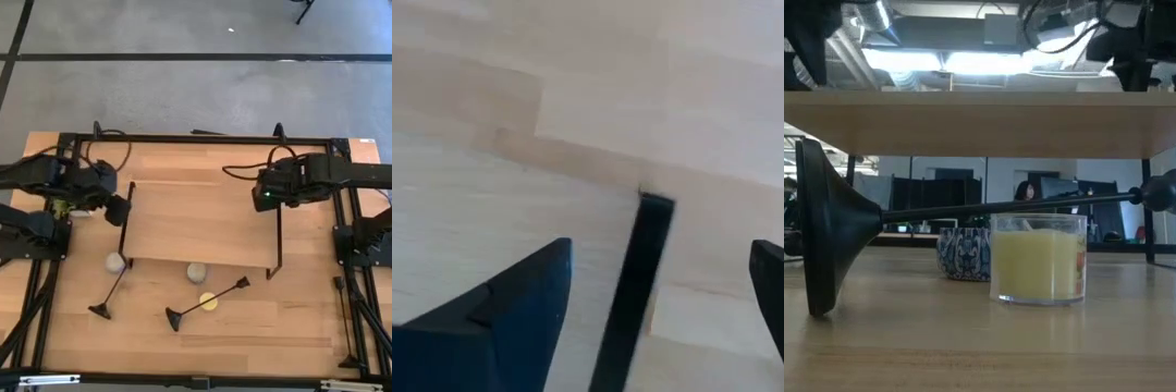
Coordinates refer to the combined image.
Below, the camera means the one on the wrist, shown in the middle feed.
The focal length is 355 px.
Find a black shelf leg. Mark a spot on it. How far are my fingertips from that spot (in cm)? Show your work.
Where the fingertips would meet: pixel (667, 254), depth ≈ 10.9 cm
Black shelf leg: pixel (645, 278), depth ≈ 29.0 cm
Ahead = object depth − fingertip depth = 29.0 − 10.9 = 18.1 cm
Right of the fingertips ≈ 0.0 cm
Down from the fingertips ≈ 5.1 cm
Straight-line distance = √(ahead² + right² + down²) = √(18.1² + 0.0² + 5.1²) = 18.8 cm
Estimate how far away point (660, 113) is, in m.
0.286
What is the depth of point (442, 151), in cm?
28.5
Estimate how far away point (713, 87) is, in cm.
28.5
